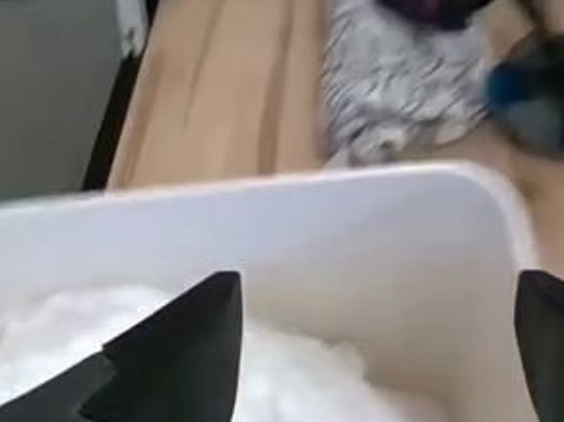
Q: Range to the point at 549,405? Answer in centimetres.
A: 9.1 cm.
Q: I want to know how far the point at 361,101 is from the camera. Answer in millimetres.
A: 441 mm.
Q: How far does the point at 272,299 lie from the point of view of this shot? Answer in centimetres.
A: 26.1 cm.
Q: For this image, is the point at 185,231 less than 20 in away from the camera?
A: Yep.
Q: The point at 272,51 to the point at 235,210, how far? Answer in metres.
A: 0.367 m.
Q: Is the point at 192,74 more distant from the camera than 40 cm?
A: Yep.
